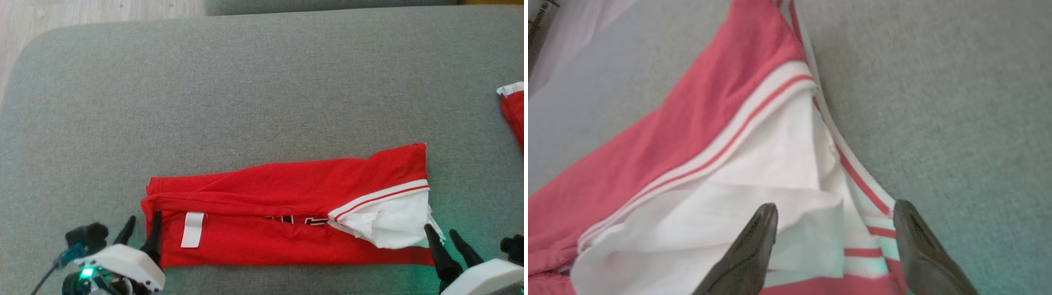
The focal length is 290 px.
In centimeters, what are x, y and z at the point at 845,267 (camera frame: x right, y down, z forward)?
(2.3, 5.1, 11.6)

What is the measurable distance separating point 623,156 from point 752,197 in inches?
5.04

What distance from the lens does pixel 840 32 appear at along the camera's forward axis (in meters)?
0.17

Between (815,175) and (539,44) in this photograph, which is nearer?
(815,175)

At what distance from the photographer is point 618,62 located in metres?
0.32

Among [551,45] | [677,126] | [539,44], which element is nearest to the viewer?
[677,126]

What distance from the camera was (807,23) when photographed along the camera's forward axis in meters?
0.19

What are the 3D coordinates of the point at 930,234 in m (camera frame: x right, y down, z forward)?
(0.042, 0.026, 0.079)

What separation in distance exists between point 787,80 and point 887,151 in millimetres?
56

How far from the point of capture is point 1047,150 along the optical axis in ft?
0.32

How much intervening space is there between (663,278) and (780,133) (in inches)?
3.54

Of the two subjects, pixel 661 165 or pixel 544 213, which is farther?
pixel 544 213

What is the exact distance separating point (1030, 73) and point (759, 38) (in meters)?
0.12

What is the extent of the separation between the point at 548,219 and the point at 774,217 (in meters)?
0.23

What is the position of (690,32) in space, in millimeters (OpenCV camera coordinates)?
(-78, -91, 257)

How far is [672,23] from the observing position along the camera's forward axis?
284 millimetres

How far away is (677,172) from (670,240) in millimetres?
42

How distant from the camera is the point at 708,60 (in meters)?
0.16

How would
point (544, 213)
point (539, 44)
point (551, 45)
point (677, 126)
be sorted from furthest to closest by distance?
point (539, 44) → point (551, 45) → point (544, 213) → point (677, 126)

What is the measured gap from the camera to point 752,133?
5.73 inches

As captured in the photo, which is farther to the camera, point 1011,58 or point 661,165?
point 661,165

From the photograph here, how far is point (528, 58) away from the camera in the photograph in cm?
249.0

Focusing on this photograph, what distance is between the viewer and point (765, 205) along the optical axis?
0.338 ft
